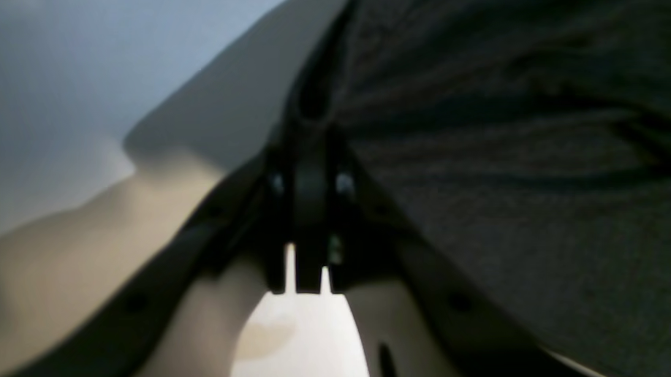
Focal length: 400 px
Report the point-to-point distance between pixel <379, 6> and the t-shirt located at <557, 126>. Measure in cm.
8.2 centimetres
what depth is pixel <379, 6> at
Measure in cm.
12.8 centimetres
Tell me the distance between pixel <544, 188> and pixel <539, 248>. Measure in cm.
2.5 centimetres
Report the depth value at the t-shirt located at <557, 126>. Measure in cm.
15.5 centimetres
